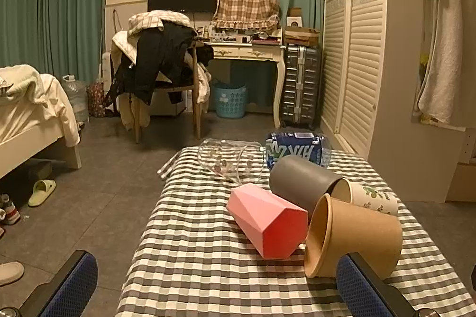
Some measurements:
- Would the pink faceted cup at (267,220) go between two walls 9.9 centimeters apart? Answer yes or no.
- yes
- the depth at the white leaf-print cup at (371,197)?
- 32.9 centimeters
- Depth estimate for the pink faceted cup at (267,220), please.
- 29.8 centimeters
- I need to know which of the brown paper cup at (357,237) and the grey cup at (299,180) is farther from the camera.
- the grey cup
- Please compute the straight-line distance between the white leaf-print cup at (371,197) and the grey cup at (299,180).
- 9.9 centimeters
